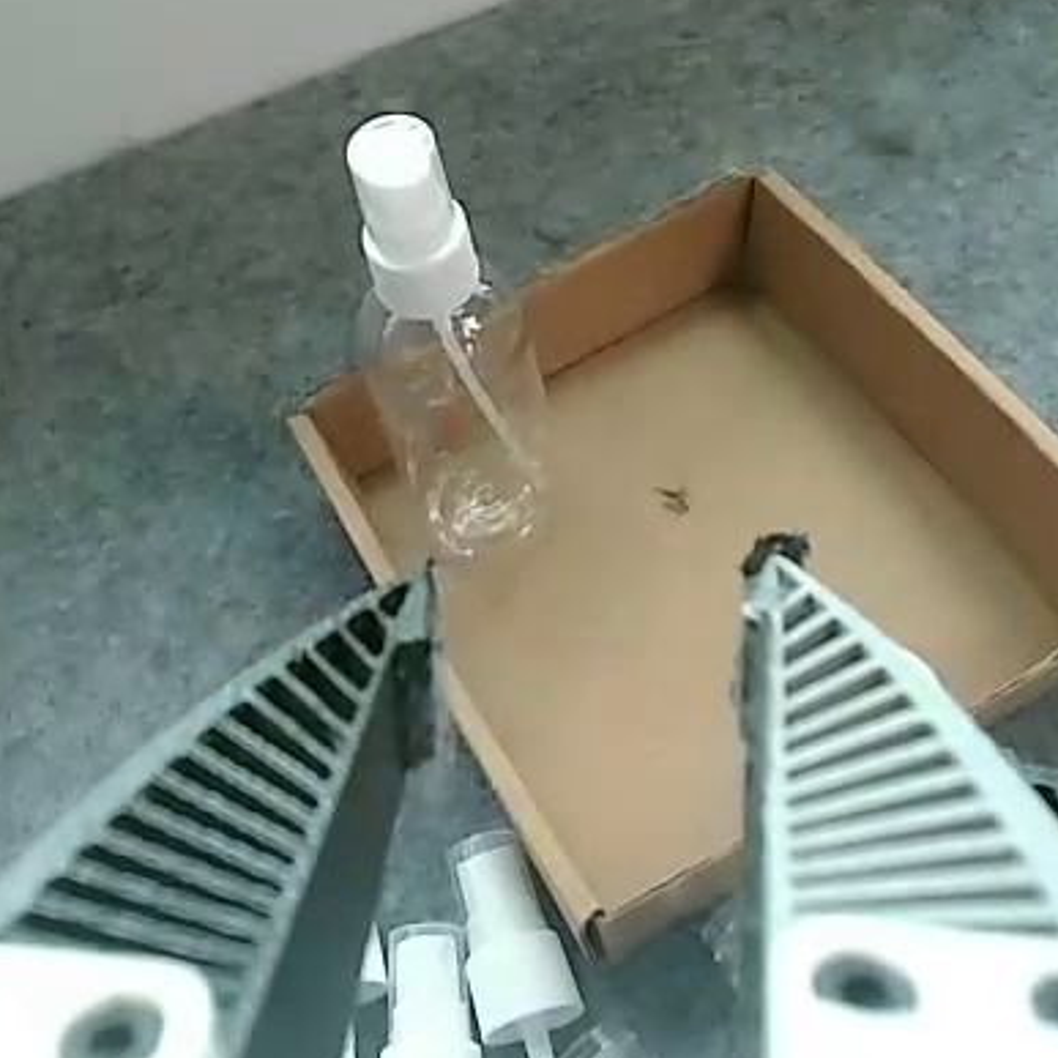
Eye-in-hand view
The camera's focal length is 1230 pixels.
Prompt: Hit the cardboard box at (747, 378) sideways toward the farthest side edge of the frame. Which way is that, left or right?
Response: Left.

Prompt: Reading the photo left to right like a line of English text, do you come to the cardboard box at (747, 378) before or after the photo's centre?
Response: After.

